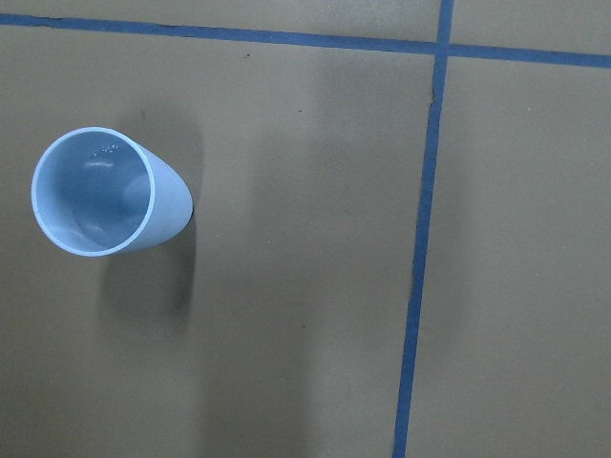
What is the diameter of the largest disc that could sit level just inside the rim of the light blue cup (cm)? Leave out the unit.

7.5

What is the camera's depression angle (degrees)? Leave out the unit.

85

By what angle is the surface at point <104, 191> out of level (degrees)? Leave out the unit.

69

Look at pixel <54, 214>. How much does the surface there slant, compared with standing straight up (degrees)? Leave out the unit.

5

